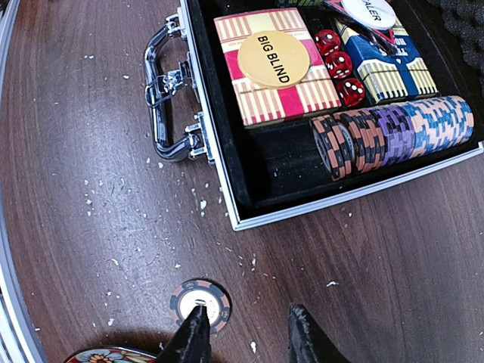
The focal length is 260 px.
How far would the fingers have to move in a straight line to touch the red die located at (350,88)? Around 6.0 inches.
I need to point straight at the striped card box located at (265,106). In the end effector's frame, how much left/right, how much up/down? 0.4 inches to the right, 2.6 inches up.
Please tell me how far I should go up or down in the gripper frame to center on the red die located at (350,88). 3.2 inches up.
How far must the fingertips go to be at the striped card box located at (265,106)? Around 4.5 inches.
